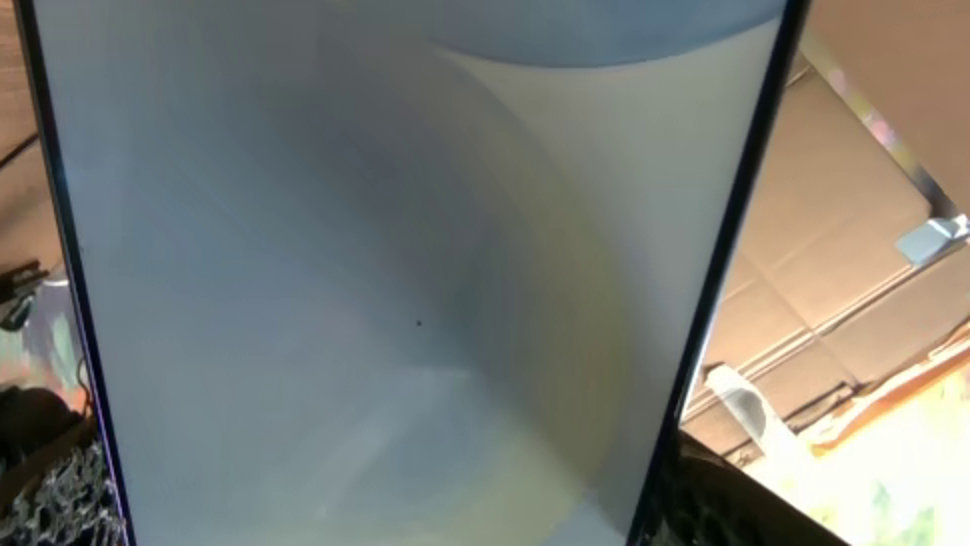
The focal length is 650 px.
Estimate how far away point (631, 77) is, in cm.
6.2
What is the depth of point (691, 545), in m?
0.08
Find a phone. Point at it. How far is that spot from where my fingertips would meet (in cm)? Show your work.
Where the fingertips would meet: pixel (385, 455), depth ≈ 9.5 cm
Phone: pixel (411, 75), depth ≈ 6.3 cm
Forward = object depth - fingertip depth = 6.3 - 9.5 = -3.2 cm
Right of the fingertips ≈ 0.3 cm
Down from the fingertips ≈ -4.8 cm
Distance = √(forward² + right² + down²) = √((-3.2)² + 0.3² + (-4.8)²) = 5.8 cm
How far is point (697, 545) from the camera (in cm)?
7.8
